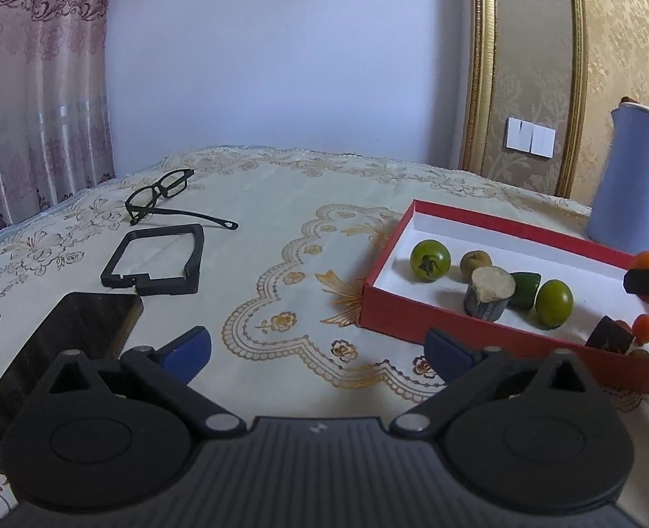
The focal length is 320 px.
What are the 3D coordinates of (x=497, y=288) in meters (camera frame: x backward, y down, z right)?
(-0.204, 0.018, 0.121)

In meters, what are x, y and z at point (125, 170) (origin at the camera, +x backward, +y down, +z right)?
(-1.037, -0.349, -0.761)

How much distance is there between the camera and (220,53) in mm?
820

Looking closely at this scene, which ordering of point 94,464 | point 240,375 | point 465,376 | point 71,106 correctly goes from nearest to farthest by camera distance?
point 94,464, point 465,376, point 240,375, point 71,106

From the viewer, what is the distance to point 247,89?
87.5 centimetres

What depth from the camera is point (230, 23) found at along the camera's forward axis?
770 mm

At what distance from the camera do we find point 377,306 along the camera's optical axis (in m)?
0.20

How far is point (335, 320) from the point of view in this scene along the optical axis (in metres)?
0.22

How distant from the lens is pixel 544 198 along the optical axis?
54.5cm

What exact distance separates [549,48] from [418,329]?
38.94 inches

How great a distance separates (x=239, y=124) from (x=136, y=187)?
567mm

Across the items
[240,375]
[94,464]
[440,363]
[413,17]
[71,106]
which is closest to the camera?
[94,464]

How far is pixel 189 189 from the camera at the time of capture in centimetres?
45.2

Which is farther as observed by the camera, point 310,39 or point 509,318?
point 310,39

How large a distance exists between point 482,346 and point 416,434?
14.5 centimetres

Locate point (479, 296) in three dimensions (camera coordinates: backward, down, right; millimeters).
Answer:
(-206, 23, 107)

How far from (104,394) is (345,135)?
962 mm

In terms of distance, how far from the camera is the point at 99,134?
0.93 meters

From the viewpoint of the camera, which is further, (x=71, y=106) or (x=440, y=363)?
(x=71, y=106)

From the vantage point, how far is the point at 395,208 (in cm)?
41.2

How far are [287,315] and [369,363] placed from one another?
6.7 cm

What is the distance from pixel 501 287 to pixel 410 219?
147 millimetres

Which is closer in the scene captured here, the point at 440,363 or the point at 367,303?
the point at 440,363
